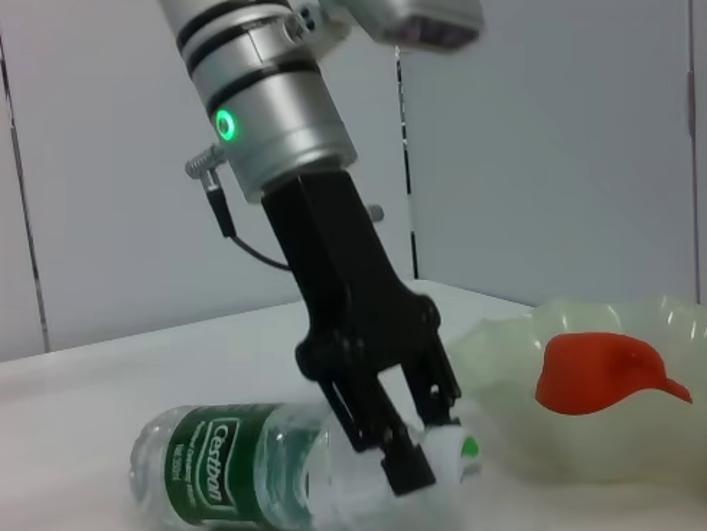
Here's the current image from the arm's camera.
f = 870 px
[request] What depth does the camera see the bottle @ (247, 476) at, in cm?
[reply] 41.0
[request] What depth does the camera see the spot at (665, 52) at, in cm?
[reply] 65.4
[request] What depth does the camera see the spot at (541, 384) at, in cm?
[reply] 51.2
